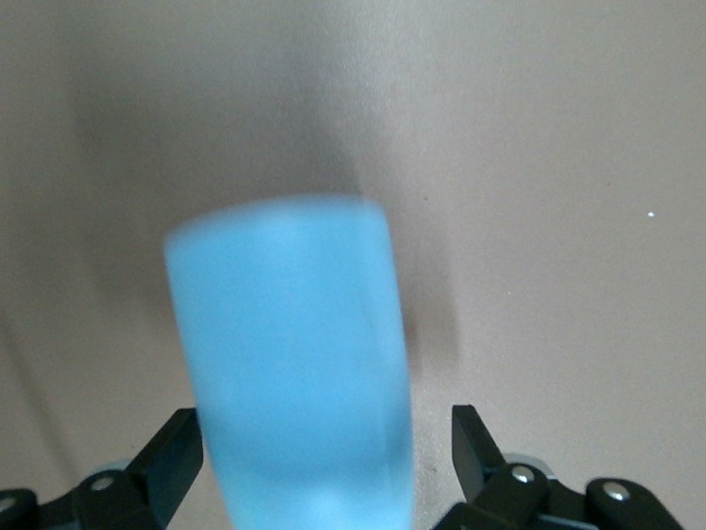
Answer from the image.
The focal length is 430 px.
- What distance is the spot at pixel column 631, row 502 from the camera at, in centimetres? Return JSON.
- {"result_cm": 9.3}
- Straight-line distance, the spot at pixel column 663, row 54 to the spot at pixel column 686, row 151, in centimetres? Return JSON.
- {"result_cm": 4.2}
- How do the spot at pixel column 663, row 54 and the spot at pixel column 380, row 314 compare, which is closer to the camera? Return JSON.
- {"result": "spot at pixel column 380, row 314"}
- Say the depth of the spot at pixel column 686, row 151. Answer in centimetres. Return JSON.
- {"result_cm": 17.8}
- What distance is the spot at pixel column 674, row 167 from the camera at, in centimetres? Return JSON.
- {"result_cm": 17.8}
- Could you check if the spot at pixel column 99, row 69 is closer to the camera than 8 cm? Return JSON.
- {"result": false}
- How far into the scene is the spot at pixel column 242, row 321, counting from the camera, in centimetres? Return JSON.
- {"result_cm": 11.7}
